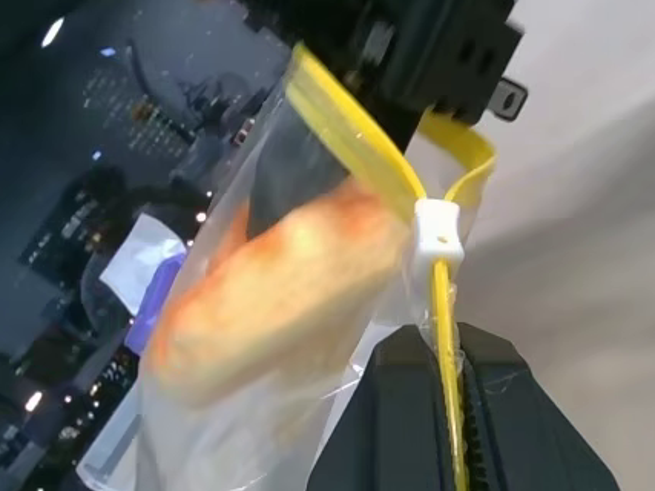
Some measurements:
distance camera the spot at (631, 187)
about 197 mm
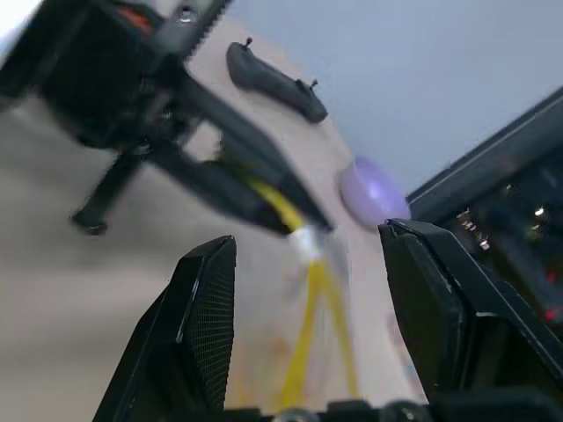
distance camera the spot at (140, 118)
about 129 mm
